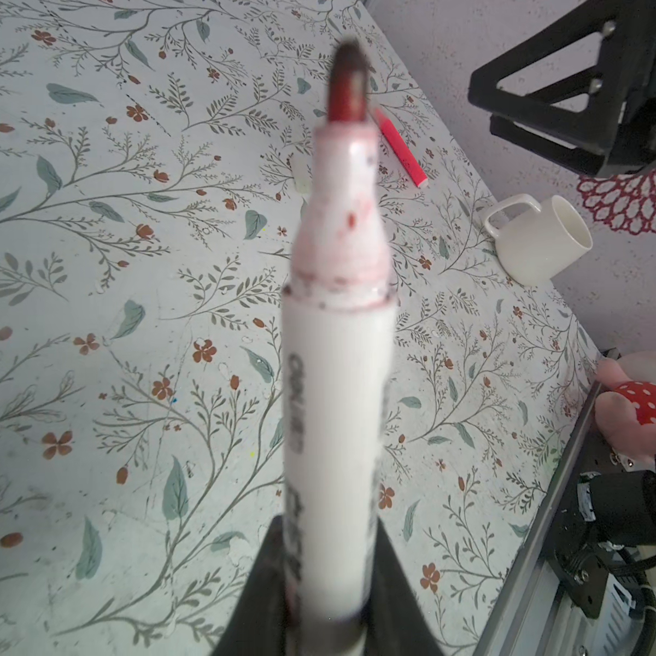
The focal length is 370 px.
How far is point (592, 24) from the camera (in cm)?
17.1
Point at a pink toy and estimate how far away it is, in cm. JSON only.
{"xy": [642, 403], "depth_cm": 45.0}
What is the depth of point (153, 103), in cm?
31.8
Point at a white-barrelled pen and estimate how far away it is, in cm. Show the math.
Position in the image: (338, 340)
Endpoints: (281, 348), (393, 348)
Size in pixels = 393 - 281 = 112 px
True size ~ 1.5 cm
Distance from the camera = focal length * true size / size in pixels = 370 * 1.5 / 112 = 5.0 cm
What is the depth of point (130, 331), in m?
0.236
